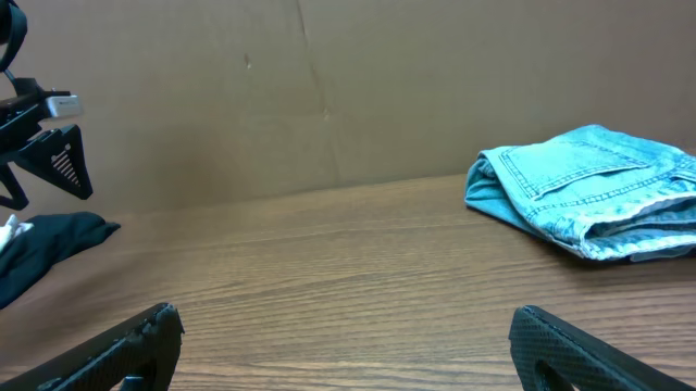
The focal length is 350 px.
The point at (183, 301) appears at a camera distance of 42.9 cm.
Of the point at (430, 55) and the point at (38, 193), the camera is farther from the point at (38, 193).
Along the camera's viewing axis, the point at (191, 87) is 58.4 cm out.
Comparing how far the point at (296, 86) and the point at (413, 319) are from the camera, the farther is the point at (296, 86).
